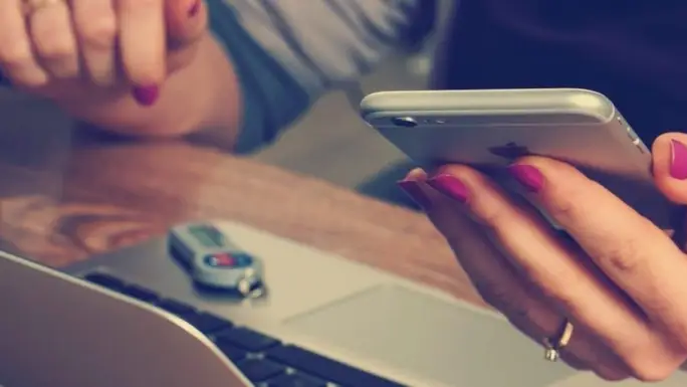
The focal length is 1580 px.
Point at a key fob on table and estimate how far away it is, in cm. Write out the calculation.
Location: (216, 259)
Opposite edges: (170, 230), (261, 289)
Size in pixels = √((261 - 170)² + (289 - 230)²) = 108 px
Physical size ≈ 4.5 cm
Depth = focal length × physical size / size in pixels = 1580 × 4.5 / 108 = 65.8 cm
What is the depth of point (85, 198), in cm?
75.8
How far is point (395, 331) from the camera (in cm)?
62.2
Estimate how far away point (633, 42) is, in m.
0.85
